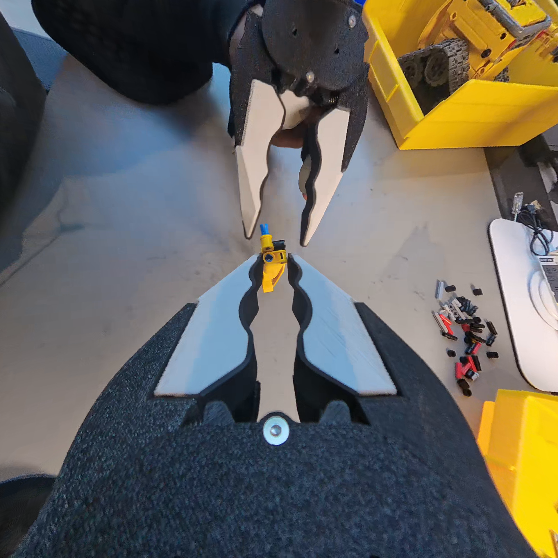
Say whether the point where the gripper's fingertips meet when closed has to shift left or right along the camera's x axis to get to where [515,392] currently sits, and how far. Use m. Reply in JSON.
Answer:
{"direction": "right", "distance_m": 0.215}

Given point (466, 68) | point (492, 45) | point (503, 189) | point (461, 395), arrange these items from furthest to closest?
point (503, 189), point (466, 68), point (492, 45), point (461, 395)

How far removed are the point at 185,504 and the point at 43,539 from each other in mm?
25

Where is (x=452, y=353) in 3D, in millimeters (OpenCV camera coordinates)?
(190, 82, 258)

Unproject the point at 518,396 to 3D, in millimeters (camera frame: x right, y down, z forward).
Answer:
(214, 105, 209)

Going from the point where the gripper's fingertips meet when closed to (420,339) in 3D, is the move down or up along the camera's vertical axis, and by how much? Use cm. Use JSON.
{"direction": "down", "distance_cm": 8.0}

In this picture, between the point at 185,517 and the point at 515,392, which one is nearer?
the point at 185,517

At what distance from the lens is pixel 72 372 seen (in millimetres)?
178

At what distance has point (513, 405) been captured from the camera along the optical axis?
0.21 m

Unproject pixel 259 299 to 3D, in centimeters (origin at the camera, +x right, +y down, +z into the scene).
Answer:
(-1.9, 2.0, 22.8)

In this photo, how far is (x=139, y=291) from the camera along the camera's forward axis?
20.5 cm

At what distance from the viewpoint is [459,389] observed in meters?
0.25

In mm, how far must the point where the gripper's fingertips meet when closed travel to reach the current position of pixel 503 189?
428

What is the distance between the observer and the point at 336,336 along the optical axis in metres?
0.08

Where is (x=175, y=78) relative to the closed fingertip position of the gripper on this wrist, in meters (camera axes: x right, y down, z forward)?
(-0.115, -0.209, 0.109)

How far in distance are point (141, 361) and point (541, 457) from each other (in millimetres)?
395

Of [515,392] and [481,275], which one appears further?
[481,275]

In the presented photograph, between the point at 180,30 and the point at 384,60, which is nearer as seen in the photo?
the point at 180,30

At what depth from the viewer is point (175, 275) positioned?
0.708 feet

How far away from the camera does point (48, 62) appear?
24.8 cm

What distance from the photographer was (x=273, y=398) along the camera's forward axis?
20.6 centimetres

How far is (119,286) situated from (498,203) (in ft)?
1.66

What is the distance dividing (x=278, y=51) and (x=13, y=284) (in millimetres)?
259

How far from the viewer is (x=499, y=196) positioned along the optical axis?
35.8 centimetres

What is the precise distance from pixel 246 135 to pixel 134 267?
0.15 metres

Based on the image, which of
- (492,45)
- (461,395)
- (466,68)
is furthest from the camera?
(466,68)

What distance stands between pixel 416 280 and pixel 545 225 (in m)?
0.27
